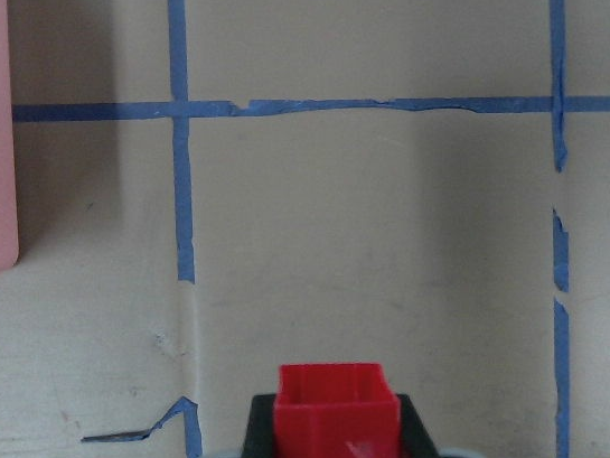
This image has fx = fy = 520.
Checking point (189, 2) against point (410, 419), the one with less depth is point (410, 419).
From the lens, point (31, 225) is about 31 cm away.
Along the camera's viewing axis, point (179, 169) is 31 cm out.
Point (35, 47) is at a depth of 30 cm.
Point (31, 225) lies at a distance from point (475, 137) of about 28 cm.
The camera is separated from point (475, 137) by 33 cm.
